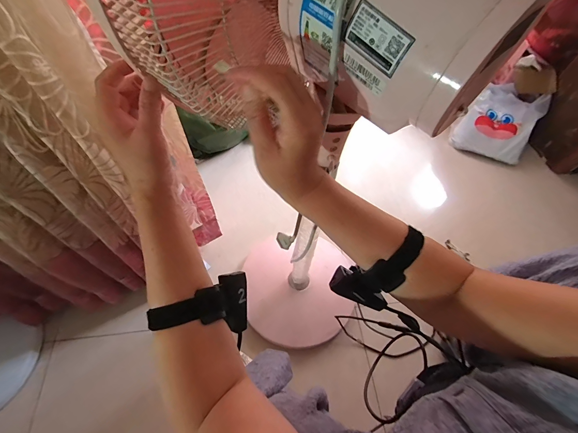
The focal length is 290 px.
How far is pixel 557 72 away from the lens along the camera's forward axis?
1.21 metres

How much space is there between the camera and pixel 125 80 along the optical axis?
0.980ft

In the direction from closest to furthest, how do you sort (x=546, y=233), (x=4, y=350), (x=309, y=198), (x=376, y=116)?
1. (x=376, y=116)
2. (x=309, y=198)
3. (x=4, y=350)
4. (x=546, y=233)

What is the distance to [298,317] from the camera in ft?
2.52

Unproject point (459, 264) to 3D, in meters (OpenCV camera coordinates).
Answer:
(0.188, 0.053, 0.324)

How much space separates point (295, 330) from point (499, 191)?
121.4 centimetres

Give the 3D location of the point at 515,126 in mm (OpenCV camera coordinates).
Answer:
(937, -374, 1215)

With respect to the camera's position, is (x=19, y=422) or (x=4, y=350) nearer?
(x=4, y=350)

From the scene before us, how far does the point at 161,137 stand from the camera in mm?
287

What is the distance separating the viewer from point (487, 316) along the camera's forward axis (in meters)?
0.28

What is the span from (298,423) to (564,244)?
1.73 metres

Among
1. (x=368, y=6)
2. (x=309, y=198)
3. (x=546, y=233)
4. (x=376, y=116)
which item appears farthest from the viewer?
(x=546, y=233)

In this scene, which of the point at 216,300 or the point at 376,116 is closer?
the point at 376,116

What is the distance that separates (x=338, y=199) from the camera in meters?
0.30

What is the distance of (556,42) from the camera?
3.763 ft

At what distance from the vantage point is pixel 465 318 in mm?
307

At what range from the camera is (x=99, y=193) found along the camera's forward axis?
48.9 cm

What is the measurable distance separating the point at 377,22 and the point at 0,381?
1.04 meters

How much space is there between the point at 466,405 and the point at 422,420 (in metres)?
0.05

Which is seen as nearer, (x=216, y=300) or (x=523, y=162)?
(x=216, y=300)

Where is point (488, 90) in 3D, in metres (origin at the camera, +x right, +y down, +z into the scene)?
(0.845, -0.535, 1.245)

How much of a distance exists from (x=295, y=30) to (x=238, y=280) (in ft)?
0.90

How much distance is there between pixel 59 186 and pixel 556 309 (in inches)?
24.19
